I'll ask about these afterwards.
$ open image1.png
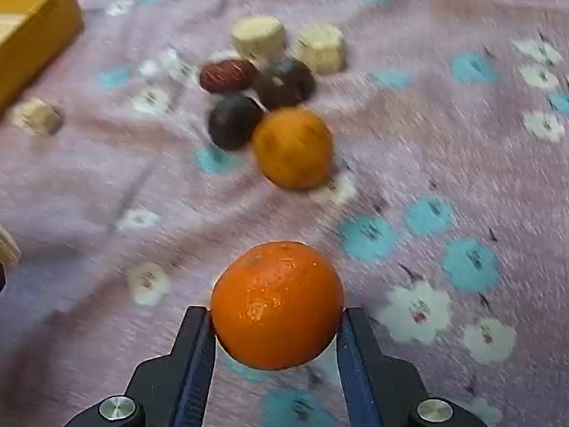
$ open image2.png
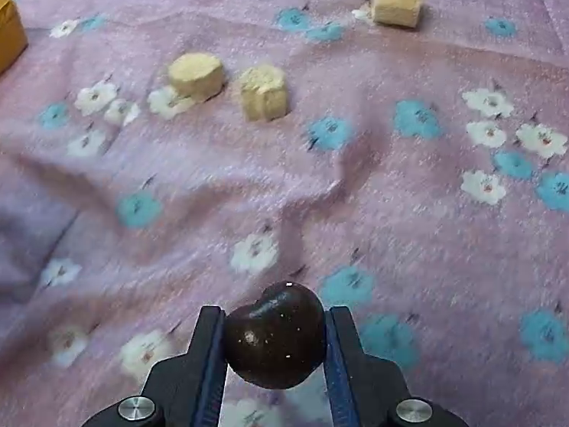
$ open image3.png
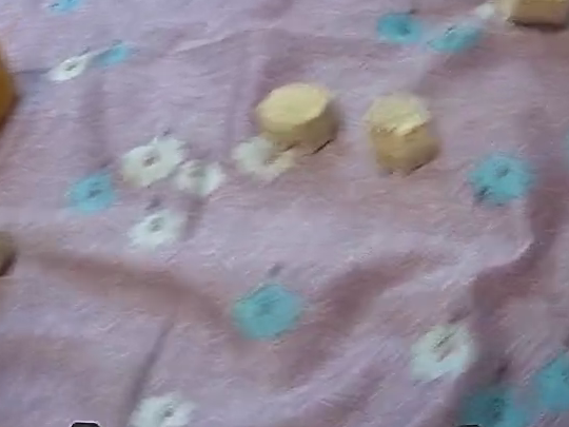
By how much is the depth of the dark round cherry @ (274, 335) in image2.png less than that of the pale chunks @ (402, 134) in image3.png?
10.6 centimetres

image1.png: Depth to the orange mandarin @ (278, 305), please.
10.6 centimetres

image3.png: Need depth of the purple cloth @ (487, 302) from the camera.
18.9 centimetres

